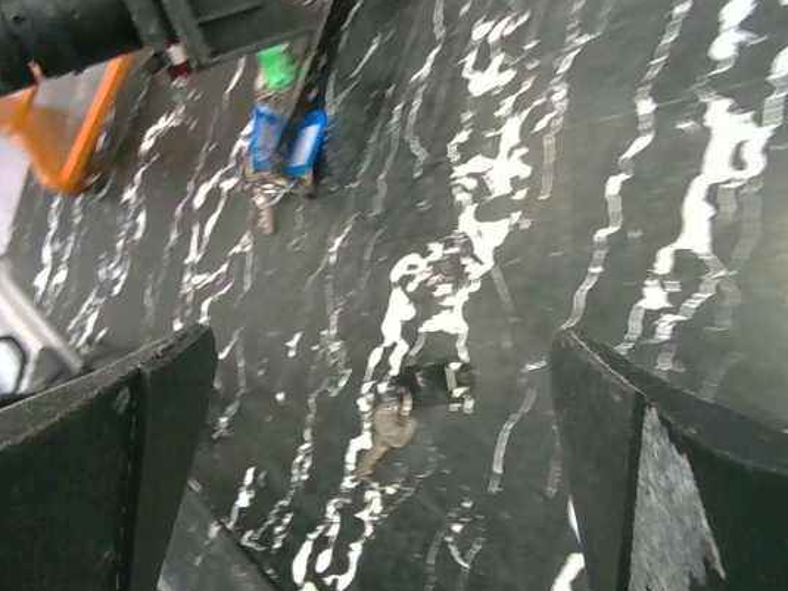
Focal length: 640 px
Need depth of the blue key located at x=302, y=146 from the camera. It's about 41.0 centimetres away.
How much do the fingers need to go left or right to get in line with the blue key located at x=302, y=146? It comes to 5.9 centimetres left.
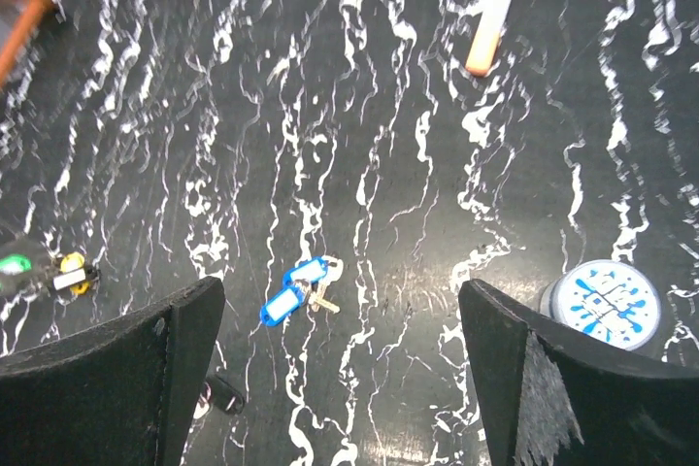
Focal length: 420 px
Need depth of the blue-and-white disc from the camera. It's about 28.7 centimetres away.
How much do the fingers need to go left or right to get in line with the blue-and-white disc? It comes to 17.4 centimetres right.
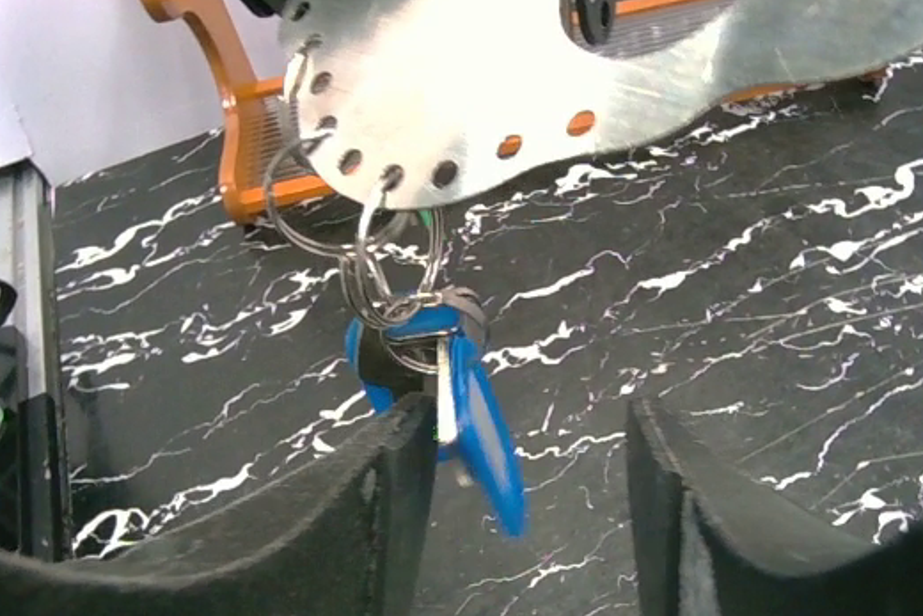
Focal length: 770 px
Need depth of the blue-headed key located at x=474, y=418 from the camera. It's about 13.0 centimetres away.
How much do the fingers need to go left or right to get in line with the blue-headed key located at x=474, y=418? It comes to 0.8 centimetres left.
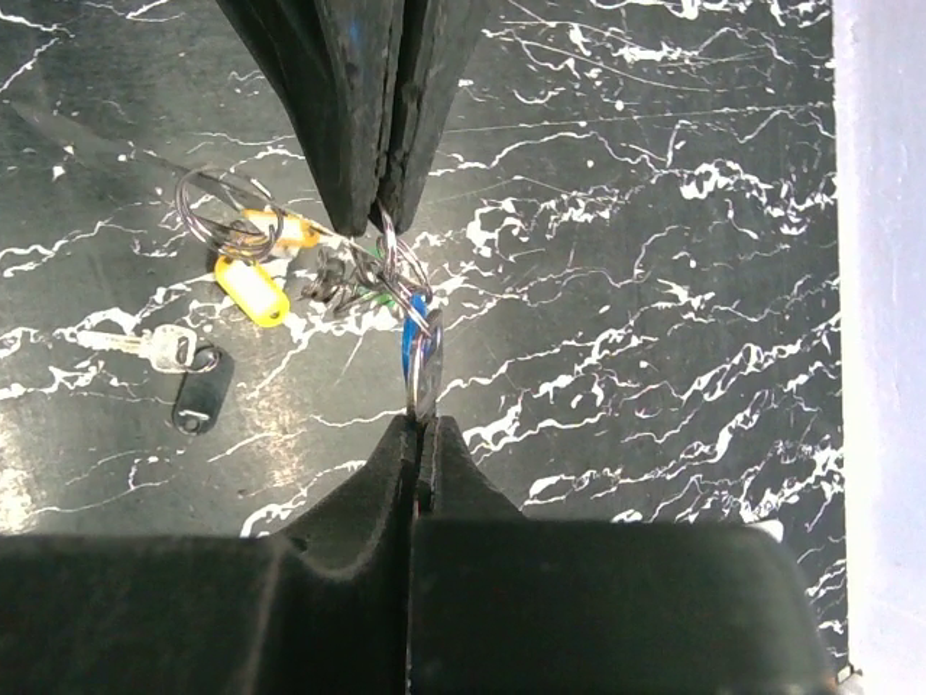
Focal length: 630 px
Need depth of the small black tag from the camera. It's about 32.7 centimetres away.
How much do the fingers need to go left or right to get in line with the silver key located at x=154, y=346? It comes to 14.3 centimetres left.
